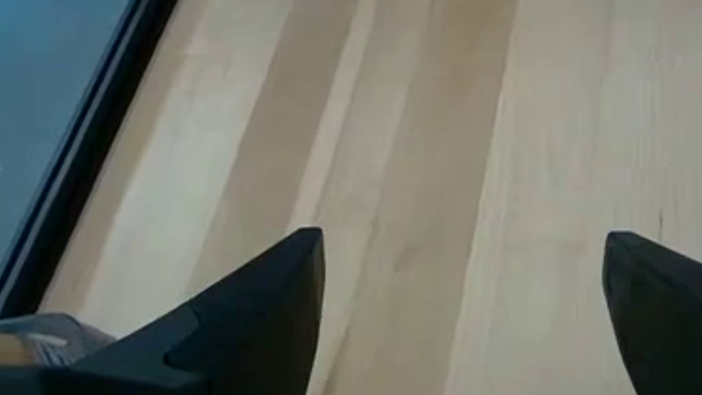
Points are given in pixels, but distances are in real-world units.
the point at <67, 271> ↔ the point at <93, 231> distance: 26 millimetres
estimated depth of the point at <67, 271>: 366 millimetres
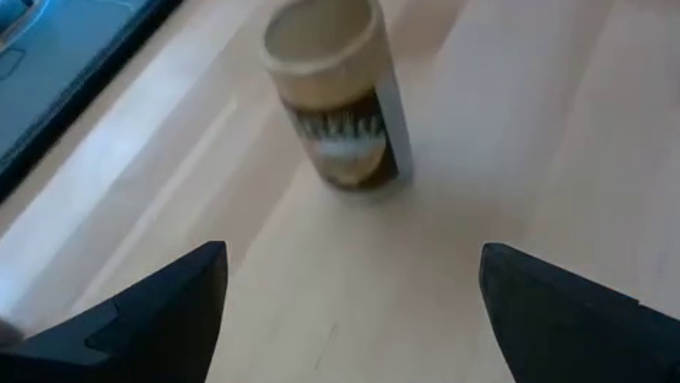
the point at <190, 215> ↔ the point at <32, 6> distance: 3304 millimetres
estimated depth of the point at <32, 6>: 2776 millimetres
